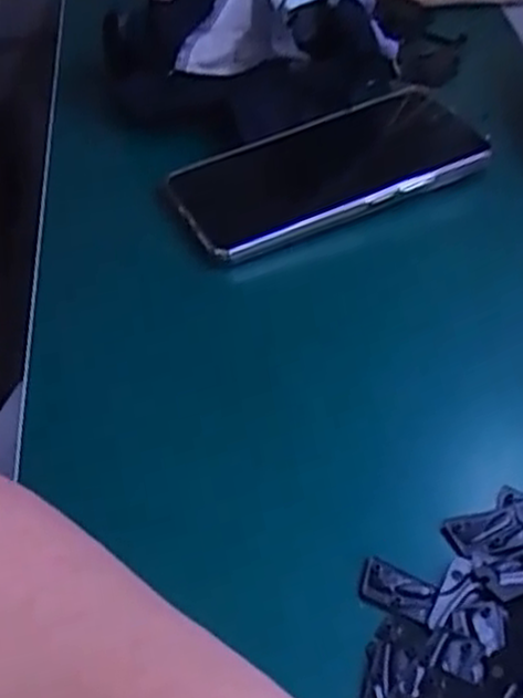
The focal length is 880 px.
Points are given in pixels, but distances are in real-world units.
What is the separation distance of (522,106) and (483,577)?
30.6cm

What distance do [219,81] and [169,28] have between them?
1.62 inches

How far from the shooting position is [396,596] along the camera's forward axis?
0.313 metres

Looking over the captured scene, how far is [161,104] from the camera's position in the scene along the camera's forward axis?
1.647 feet

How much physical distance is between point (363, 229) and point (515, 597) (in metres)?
0.220

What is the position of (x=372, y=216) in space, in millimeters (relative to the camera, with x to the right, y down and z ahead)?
(56, -67, 457)

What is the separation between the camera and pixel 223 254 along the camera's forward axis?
0.434 meters

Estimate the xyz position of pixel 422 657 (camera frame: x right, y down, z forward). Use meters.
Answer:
(0.054, 0.104, 0.290)

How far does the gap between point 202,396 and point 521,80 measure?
262 mm

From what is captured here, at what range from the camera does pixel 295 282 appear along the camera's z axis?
463 mm

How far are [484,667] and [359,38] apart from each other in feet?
1.114

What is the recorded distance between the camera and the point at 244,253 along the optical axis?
439 mm

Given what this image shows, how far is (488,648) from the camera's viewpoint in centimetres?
29.0

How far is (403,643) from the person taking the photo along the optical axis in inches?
11.65

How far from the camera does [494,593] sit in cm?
30.5

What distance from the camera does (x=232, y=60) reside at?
504mm

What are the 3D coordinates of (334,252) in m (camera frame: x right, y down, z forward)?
(0.038, -0.049, 0.463)
